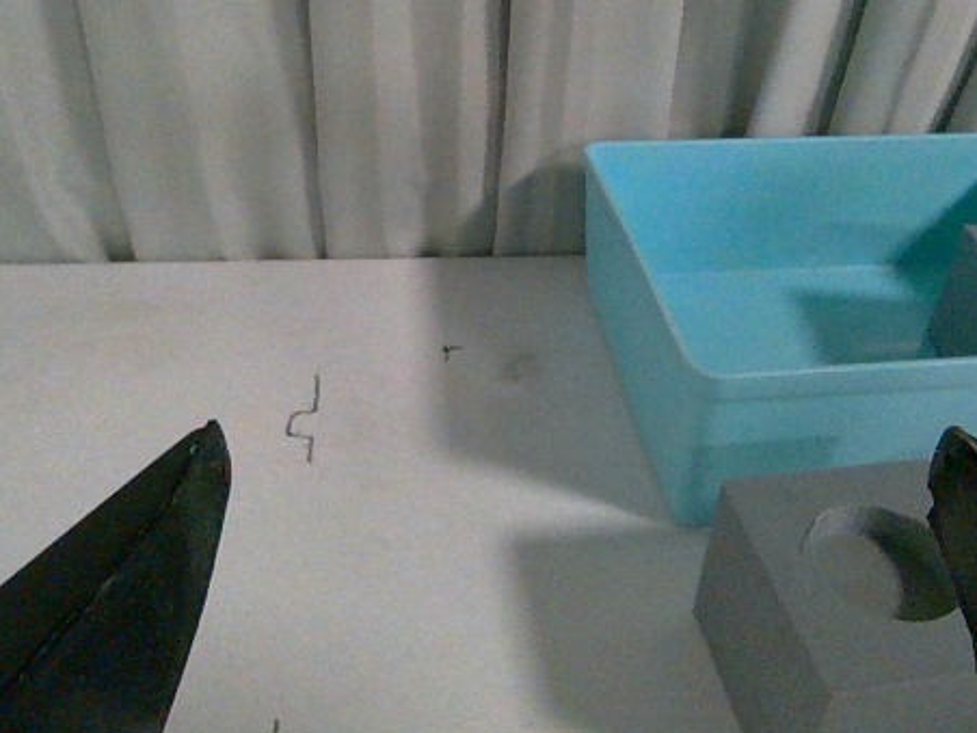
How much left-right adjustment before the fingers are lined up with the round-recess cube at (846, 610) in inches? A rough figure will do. Right 4in.
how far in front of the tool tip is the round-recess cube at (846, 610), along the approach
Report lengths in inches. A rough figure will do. Approximately 4in.
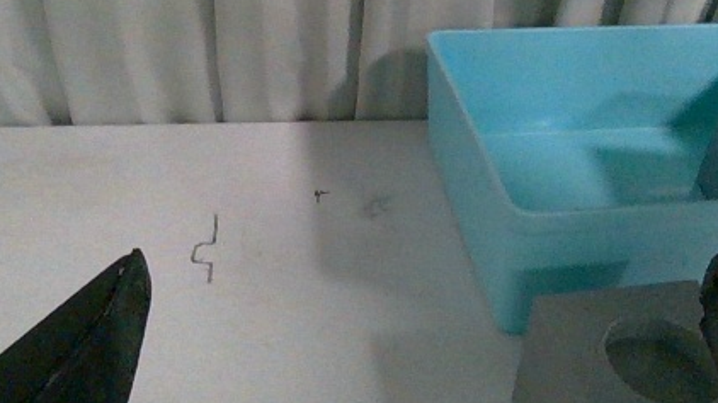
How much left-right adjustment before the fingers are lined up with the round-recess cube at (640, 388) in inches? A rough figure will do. Right 5in.
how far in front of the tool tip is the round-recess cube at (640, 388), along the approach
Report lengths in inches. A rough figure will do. Approximately 5in.
